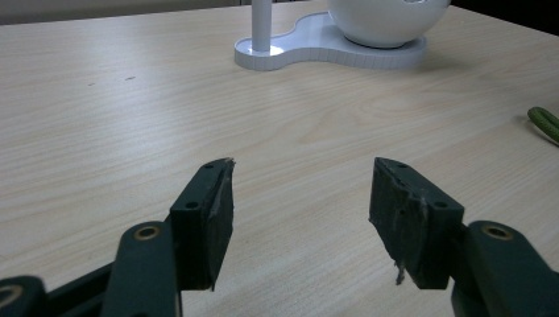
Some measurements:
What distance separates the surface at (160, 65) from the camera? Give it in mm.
Roughly 289 millimetres.
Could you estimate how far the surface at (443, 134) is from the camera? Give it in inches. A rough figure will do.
Close to 9 inches.
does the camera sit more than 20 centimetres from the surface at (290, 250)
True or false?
false
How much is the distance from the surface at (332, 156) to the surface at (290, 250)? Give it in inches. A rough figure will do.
It comes to 3 inches.
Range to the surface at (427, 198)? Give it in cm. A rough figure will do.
It's about 7 centimetres away.
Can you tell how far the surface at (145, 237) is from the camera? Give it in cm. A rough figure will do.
I'd estimate 7 centimetres.
